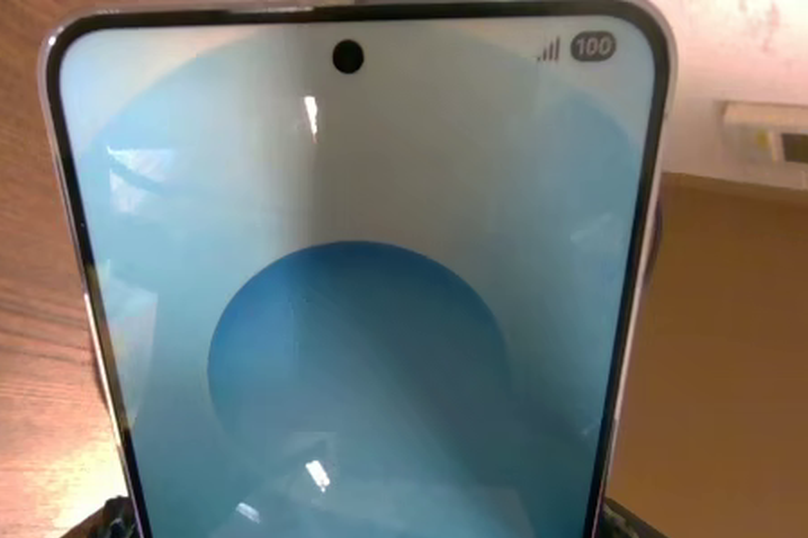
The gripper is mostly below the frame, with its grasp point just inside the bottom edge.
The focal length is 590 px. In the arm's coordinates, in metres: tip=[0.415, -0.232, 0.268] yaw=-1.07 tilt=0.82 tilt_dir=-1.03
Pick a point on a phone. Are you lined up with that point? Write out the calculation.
Phone: pixel (359, 173)
Where the gripper would land if it went straight down: (364, 531)
Error right in the picture ≈ -0.004 m
Error up in the picture ≈ 0.058 m
Picture right, in the arm's axes = (cos(yaw), sin(yaw)) = (cos(-1.07), sin(-1.07)) = (0.480, -0.877)
Picture up, in the arm's axes = (-sin(yaw), cos(yaw)) = (0.877, 0.480)
Move = error right × picture right + error up × picture up = -0.004 × (0.480, -0.877) + 0.058 × (0.877, 0.480) = (0.049, 0.031) m
New position = tip + move = (0.415, -0.232) + (0.049, 0.031) = (0.464, -0.201) m
Length of the move = √(0.049² + 0.031²) = 0.058 m
Lined up (within 0.02 m)? 0.058 ≥ 0.02, so no
